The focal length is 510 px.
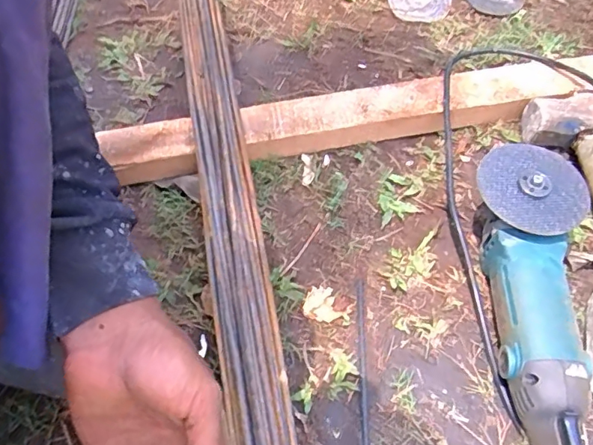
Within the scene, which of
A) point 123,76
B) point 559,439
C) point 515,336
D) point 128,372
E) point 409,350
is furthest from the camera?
point 123,76

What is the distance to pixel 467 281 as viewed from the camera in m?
0.48

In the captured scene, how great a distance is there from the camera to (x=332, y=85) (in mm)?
628

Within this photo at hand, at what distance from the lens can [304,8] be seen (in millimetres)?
715

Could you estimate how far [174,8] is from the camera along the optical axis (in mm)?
719

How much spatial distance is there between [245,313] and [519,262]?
0.24 metres

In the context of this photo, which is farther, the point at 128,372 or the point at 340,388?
the point at 340,388

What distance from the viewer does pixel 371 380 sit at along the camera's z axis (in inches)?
17.49

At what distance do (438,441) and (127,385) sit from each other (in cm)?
24.8

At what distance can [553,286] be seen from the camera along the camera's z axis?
0.42 m

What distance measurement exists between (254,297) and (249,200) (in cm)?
10.2

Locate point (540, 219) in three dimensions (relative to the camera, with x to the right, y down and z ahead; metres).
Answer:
(0.209, -0.003, 0.422)

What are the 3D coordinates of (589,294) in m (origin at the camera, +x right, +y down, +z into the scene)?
(0.278, 0.068, 0.469)

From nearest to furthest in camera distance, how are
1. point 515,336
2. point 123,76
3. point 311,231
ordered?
point 515,336
point 311,231
point 123,76

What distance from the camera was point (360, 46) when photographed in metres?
0.67

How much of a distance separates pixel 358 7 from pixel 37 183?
0.60 meters

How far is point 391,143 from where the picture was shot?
1.887ft

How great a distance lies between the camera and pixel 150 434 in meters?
0.34

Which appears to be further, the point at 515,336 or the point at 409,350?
the point at 409,350

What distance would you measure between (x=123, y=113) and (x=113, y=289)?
376mm

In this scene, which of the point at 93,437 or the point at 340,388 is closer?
the point at 93,437

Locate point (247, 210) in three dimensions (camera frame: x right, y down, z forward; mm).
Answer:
(-46, -12, 481)

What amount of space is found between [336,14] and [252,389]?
531mm
